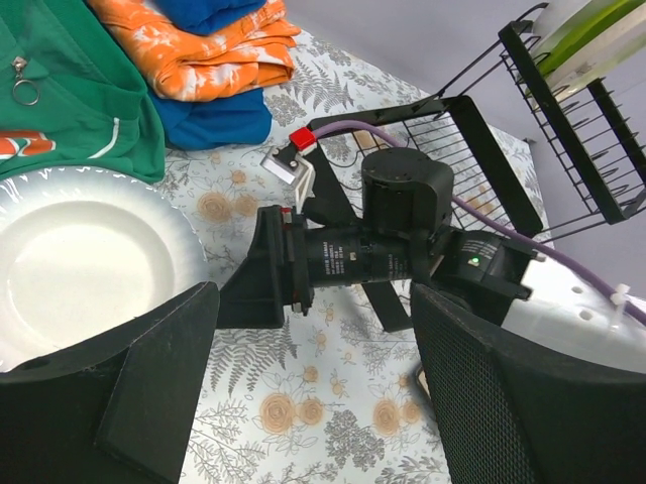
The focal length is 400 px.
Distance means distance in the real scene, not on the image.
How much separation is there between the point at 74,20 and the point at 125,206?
0.17 meters

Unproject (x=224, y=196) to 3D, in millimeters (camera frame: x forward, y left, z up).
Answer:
(472, 108, 59)

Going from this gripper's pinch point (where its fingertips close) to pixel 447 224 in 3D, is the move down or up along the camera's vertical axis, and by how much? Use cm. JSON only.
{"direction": "up", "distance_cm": 3.6}

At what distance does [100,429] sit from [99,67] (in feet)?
1.27

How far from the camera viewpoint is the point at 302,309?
343 mm

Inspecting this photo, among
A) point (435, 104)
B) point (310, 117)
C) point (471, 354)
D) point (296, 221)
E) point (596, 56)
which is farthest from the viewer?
point (435, 104)

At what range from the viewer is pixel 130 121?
384 millimetres

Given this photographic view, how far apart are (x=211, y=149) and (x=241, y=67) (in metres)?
0.11

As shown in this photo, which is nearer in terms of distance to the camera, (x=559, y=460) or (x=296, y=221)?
(x=559, y=460)

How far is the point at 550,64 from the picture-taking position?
451mm

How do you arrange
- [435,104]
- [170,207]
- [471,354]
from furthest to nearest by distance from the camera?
[435,104] > [170,207] > [471,354]

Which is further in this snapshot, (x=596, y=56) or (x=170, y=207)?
(x=596, y=56)

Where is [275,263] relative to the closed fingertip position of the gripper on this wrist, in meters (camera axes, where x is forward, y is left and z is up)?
(0.167, 0.031, 0.004)

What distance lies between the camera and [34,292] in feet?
1.11

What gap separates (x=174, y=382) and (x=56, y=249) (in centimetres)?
32.6

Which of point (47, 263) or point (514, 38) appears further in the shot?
point (514, 38)

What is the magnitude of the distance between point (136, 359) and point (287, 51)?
1.863 ft

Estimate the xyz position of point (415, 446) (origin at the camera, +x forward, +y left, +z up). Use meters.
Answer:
(0.488, -0.124, -0.249)

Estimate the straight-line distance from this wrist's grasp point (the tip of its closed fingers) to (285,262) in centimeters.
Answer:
17.6

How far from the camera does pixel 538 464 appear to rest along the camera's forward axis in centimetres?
6.7

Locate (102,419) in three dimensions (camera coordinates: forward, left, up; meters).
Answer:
(0.072, 0.039, -0.032)

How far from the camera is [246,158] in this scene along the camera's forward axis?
0.51 m

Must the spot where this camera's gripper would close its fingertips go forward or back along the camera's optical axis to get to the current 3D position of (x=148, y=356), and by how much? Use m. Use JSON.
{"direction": "back", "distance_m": 0.058}

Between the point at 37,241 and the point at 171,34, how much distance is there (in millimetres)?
252

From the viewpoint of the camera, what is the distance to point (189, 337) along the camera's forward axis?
0.391 ft

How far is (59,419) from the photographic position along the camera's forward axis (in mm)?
60

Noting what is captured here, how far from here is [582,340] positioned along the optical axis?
0.28 metres
